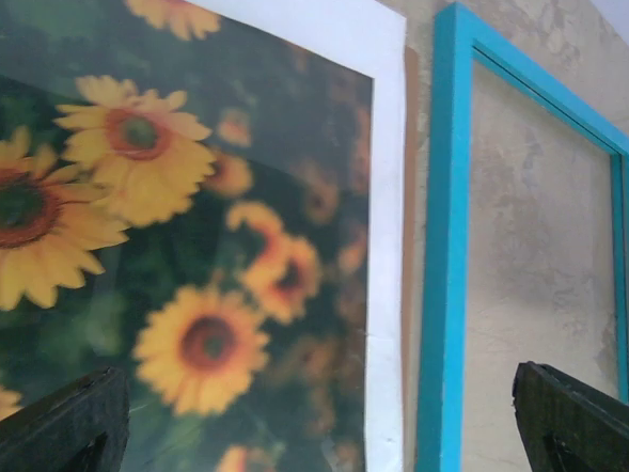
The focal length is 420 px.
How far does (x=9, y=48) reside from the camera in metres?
0.150

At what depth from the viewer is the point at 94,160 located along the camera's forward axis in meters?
0.162

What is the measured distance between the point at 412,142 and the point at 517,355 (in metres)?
0.195

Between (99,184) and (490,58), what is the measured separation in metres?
0.304

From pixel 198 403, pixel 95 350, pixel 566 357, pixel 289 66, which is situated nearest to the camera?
pixel 95 350

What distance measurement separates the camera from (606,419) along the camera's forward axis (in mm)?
64

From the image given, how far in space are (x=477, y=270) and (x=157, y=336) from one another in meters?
0.235

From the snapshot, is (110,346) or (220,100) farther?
(220,100)

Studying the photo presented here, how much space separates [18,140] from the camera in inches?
5.86

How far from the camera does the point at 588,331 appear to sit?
1.349 feet

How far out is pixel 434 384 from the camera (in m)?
0.252

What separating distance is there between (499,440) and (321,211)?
0.746 feet

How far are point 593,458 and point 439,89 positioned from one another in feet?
0.877

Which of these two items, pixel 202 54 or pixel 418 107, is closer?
pixel 202 54

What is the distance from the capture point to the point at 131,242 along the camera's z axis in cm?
16.6

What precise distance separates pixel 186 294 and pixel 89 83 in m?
0.093

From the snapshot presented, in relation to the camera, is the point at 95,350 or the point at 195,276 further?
the point at 195,276

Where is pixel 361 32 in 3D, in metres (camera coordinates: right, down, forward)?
(0.029, -0.125, 0.256)

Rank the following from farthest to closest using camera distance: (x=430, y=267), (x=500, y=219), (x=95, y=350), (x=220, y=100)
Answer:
1. (x=500, y=219)
2. (x=430, y=267)
3. (x=220, y=100)
4. (x=95, y=350)

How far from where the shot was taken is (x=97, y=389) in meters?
0.083

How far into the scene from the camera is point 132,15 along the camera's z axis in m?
0.180

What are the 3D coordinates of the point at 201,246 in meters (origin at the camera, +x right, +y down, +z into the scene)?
(-0.050, 0.004, 0.183)

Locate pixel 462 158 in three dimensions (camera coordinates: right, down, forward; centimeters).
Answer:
(10.0, -5.2, 28.1)
